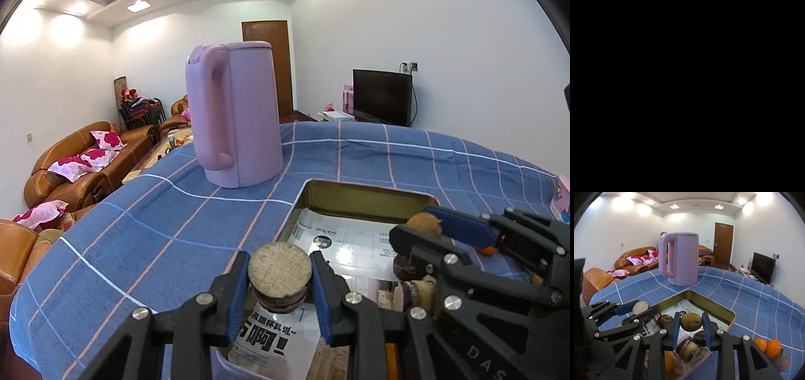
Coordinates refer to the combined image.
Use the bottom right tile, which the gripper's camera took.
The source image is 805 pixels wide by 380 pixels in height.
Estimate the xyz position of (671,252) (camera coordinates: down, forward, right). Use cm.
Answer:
(-14.0, 29.6, -6.9)

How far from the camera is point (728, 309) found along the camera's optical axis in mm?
178

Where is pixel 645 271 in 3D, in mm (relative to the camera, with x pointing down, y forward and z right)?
(-472, 1878, -1063)

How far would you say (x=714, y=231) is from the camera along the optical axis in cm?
329.7

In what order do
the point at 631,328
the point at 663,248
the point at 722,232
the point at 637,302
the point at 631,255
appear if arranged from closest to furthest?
the point at 631,328 < the point at 637,302 < the point at 663,248 < the point at 631,255 < the point at 722,232

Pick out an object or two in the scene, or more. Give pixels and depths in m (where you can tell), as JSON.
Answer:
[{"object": "tall pink kettle", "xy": [681, 258], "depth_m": 0.308}, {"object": "purplish root", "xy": [780, 360]}, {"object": "tray", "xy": [712, 306], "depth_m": 0.212}, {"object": "brown round fruit", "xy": [691, 323], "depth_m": 0.103}, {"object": "blue checked cloth", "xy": [754, 300], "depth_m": 0.261}, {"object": "orange", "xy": [669, 362], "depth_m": 0.099}]

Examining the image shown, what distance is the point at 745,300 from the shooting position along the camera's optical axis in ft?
0.900

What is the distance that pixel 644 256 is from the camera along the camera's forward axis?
2.460 metres

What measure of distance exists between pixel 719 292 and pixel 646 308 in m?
0.263

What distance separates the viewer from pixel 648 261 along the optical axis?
216.5 cm

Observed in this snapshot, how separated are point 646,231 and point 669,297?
3799mm

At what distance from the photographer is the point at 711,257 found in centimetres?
305.9

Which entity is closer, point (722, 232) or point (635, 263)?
point (635, 263)

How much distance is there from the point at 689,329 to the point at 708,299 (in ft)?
0.404

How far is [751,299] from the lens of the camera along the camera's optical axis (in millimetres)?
268

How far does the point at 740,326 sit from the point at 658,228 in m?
4.641

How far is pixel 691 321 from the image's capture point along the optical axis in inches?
4.10

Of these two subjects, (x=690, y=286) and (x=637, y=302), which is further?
(x=690, y=286)
